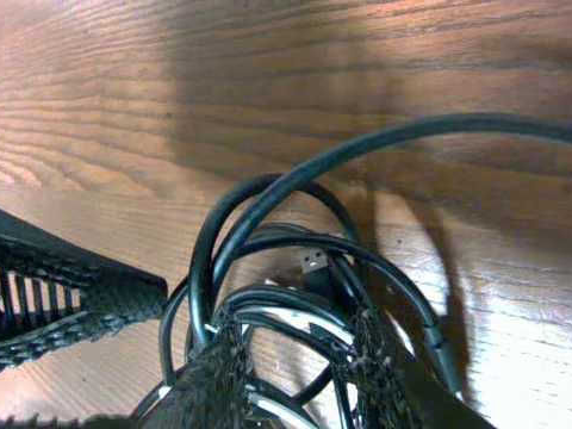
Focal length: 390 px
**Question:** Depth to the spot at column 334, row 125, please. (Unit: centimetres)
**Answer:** 16 cm

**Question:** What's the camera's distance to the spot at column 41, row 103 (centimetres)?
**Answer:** 33 cm

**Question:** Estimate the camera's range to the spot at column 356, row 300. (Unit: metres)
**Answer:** 0.14 m

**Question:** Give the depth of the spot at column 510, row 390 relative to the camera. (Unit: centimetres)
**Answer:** 13 cm

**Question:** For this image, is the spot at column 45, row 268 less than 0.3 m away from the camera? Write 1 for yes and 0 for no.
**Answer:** 1

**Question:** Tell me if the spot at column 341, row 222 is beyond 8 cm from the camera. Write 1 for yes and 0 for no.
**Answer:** 1

